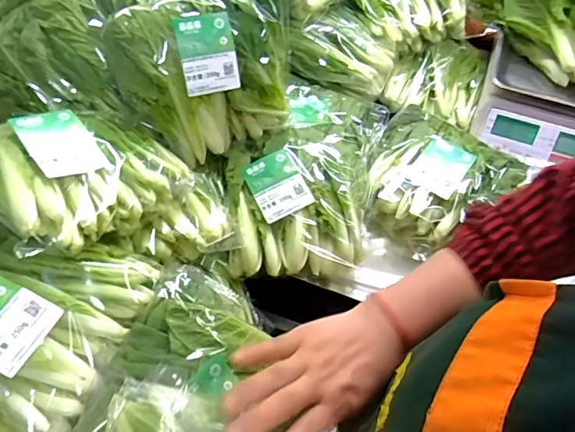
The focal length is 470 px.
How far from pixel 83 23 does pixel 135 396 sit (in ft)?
1.458

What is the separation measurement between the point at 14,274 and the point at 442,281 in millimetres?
355

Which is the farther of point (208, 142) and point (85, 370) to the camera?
point (208, 142)

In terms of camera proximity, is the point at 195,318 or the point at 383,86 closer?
the point at 195,318

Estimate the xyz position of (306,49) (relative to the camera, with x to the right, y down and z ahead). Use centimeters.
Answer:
(2.6, -22.5, 63.6)

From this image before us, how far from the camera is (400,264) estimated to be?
587 mm

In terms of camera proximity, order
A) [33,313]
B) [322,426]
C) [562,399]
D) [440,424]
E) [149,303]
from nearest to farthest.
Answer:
[562,399] → [440,424] → [322,426] → [33,313] → [149,303]

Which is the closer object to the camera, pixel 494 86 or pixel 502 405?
pixel 502 405

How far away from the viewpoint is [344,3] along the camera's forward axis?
682 millimetres

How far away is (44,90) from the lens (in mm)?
555

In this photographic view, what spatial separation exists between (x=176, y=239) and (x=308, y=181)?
0.164m

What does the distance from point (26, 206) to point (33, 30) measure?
27.7 cm

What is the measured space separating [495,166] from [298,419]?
0.427 m

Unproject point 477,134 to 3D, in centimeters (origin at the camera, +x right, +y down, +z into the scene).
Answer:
(27.0, -11.6, 66.9)

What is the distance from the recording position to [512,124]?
2.165 feet

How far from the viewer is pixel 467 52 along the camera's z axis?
74.1 cm

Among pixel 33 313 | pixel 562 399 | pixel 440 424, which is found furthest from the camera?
pixel 33 313

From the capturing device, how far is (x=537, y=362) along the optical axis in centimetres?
22.2

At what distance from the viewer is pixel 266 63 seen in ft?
1.787

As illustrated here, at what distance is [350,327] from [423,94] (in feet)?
1.466

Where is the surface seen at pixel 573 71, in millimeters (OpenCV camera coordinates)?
(379, -192, 625)

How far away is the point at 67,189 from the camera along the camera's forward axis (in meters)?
0.424

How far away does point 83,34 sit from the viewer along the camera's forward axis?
0.563 meters
